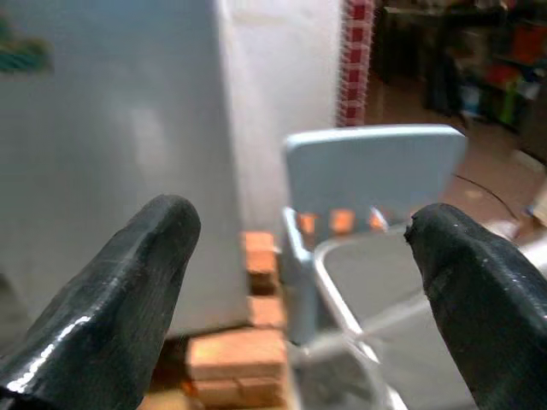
Q1. what is distance between the surface at column 216, row 342 and the surface at column 269, row 330
(in mm) No need to be exact. Say it as you would aloud.
A1. one hundred thirty-one millimetres

Q2. What's the z-distance of the surface at column 366, row 49 from the camera? (in mm) No need to be exact. Say it as you would aloud.
A2. nine hundred eleven millimetres

Q3. the surface at column 129, row 304 or the surface at column 216, row 342 nearer to camera
A3. the surface at column 129, row 304

Q4. How far is the surface at column 358, row 78 from me, looking through this camera? (in mm) No need to be exact. Say it as you would aloud.
A4. nine hundred forty-eight millimetres

